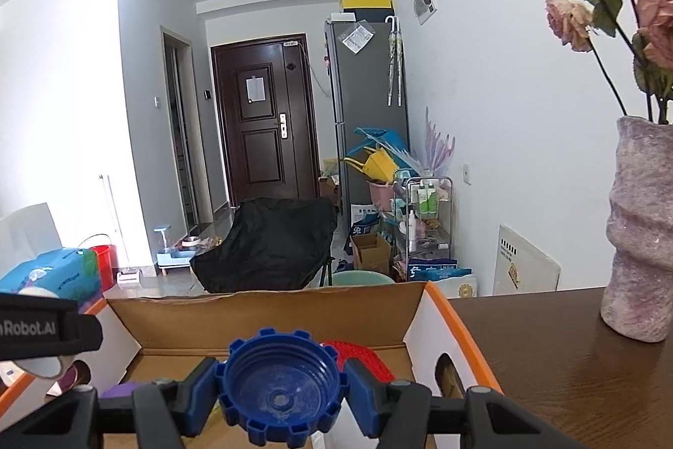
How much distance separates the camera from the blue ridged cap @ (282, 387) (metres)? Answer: 0.136 metres
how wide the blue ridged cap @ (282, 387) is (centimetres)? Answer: 4.5 centimetres
